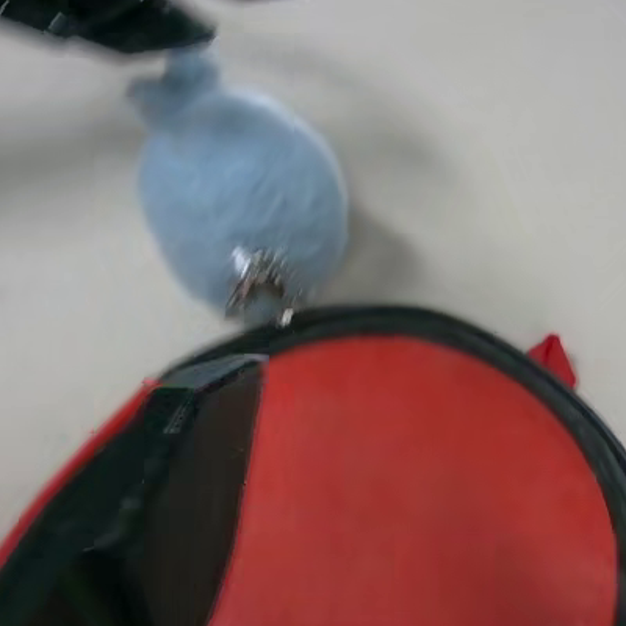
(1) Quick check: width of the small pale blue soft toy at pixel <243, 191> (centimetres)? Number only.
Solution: 6.5
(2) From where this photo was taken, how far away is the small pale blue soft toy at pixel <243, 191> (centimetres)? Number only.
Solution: 20.6
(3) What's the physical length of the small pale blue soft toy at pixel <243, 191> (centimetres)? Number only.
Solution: 9.5
